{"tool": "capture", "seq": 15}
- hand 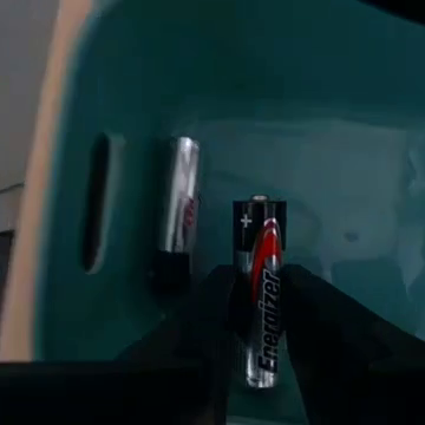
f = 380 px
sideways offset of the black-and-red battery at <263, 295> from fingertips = right: 0.1 cm
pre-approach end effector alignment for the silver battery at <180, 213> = left: 2.1 cm; up: 2.0 cm
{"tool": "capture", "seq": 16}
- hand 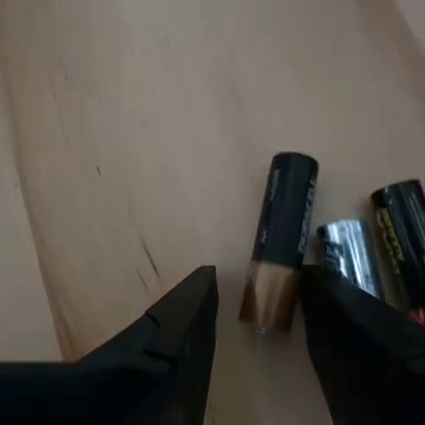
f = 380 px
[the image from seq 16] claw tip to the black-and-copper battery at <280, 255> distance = 1.5 cm
